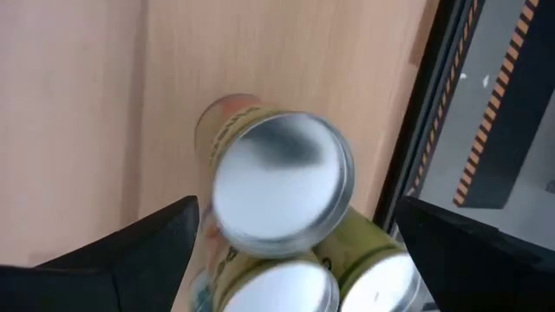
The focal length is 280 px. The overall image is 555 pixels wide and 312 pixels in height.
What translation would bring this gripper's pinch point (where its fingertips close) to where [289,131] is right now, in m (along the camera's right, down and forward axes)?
(-0.005, -0.030, 0.012)

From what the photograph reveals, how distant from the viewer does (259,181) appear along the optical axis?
124 mm

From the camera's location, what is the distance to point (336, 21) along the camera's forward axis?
8.41 inches

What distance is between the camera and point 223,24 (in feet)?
0.620

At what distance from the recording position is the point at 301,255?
152 mm

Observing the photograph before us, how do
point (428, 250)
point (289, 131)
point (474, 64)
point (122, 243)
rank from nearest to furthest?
1. point (122, 243)
2. point (428, 250)
3. point (289, 131)
4. point (474, 64)

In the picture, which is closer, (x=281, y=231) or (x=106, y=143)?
(x=281, y=231)

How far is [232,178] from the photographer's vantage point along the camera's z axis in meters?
0.120

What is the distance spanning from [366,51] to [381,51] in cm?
1.4

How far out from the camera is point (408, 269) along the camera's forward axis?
171 millimetres

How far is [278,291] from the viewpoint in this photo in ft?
0.496

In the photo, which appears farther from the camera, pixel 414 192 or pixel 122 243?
pixel 414 192

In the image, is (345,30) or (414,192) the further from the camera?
(414,192)

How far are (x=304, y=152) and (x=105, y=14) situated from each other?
18.8 centimetres

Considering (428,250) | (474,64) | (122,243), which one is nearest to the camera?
(122,243)

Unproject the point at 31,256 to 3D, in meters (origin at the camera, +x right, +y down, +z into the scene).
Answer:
(-0.204, 0.082, 0.233)

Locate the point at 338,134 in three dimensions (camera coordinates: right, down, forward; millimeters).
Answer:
(29, -11, 130)

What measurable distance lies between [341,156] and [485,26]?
29.4 cm

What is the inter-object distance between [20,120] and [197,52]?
0.142 metres

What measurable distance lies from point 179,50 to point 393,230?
0.295m

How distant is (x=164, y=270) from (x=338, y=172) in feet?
0.286

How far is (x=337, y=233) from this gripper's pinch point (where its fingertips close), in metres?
0.092

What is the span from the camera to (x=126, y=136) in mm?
231

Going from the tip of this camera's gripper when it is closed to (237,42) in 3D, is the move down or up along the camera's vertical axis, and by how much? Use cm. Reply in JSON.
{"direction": "up", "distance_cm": 9.9}

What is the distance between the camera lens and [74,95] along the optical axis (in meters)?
0.211

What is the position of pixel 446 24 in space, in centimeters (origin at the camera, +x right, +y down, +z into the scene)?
(17.2, -13.5, 28.1)

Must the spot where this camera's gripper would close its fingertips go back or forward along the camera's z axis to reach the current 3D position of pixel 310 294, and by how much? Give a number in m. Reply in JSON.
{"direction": "forward", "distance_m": 0.048}
